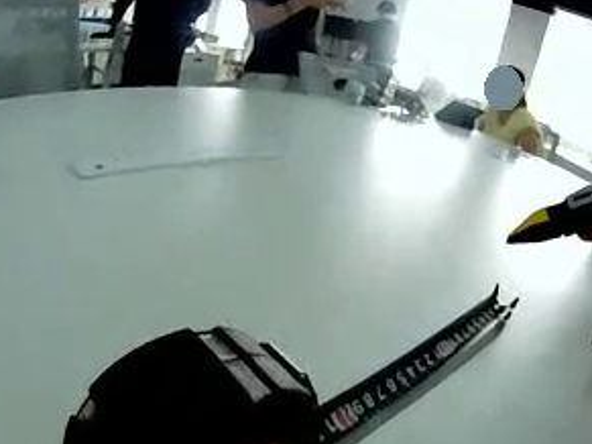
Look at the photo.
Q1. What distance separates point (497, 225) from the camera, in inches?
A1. 23 inches

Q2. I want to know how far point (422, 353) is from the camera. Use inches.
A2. 10 inches

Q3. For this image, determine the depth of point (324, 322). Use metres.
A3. 0.29 metres

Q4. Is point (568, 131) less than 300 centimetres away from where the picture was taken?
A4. No

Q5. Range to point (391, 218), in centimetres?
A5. 50 centimetres

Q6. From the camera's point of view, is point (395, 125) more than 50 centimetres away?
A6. Yes

